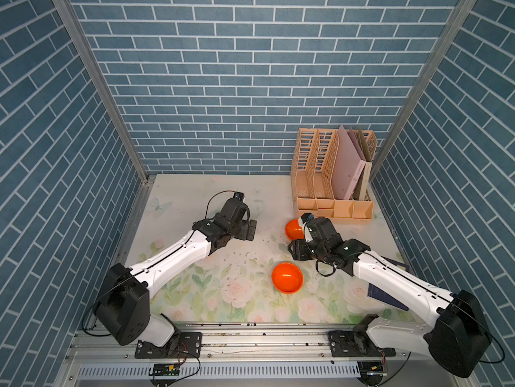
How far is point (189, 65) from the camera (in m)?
0.85
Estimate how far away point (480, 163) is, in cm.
67.5
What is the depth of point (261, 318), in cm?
80.9
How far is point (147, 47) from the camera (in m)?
0.81
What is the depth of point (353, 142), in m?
0.94
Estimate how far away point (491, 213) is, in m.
0.65
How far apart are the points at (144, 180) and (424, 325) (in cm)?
124.6
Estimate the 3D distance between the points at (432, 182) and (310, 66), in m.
0.61
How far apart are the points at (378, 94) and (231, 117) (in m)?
0.59
